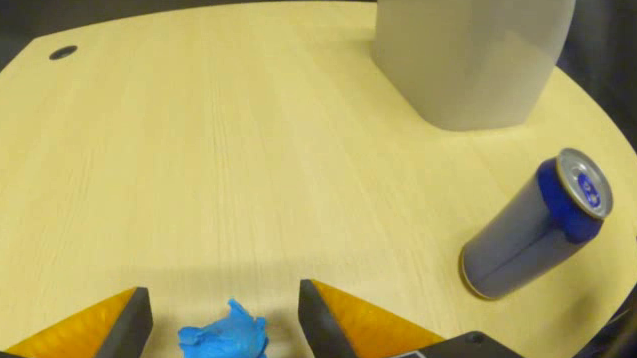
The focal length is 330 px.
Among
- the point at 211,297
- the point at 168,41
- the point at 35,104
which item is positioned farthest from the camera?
the point at 168,41

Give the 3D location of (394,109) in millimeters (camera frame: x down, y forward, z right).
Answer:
(-87, 358, 92)

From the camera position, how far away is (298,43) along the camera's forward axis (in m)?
0.457

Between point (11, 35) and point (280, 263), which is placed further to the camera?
point (11, 35)

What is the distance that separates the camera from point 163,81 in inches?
13.92

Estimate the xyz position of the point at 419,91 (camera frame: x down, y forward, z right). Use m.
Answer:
(-0.107, 0.344, 0.122)

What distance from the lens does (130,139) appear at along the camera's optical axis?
27.8cm

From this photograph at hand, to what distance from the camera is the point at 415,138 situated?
1.070 ft

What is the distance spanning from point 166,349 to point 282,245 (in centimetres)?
11.6

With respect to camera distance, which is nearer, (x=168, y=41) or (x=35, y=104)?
(x=35, y=104)

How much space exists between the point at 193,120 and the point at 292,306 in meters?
0.230

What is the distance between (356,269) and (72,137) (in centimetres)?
32.1

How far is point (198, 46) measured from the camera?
42.7cm

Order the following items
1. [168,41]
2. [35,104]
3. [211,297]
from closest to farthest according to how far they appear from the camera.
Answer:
1. [211,297]
2. [35,104]
3. [168,41]

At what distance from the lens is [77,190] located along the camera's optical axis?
0.226 meters

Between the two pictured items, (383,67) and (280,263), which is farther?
(383,67)

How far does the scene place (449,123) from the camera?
13.15 inches

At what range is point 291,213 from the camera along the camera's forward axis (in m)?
0.247

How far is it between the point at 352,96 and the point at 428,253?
22.2 cm

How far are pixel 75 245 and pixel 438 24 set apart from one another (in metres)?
0.398

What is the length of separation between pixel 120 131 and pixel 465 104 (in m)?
0.370

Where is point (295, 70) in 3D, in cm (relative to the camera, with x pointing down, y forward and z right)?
(-16.0, 39.8, -2.4)

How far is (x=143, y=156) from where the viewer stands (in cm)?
26.5
